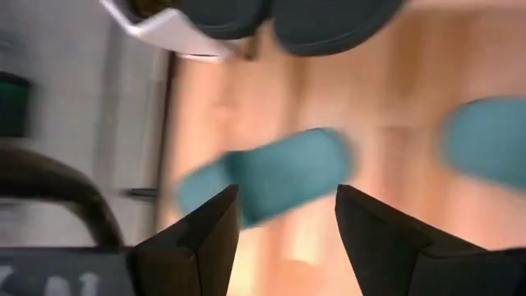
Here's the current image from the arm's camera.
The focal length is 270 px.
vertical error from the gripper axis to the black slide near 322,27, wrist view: Up by 2.8 inches
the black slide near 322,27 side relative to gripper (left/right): Right
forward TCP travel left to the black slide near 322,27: 3.6 inches
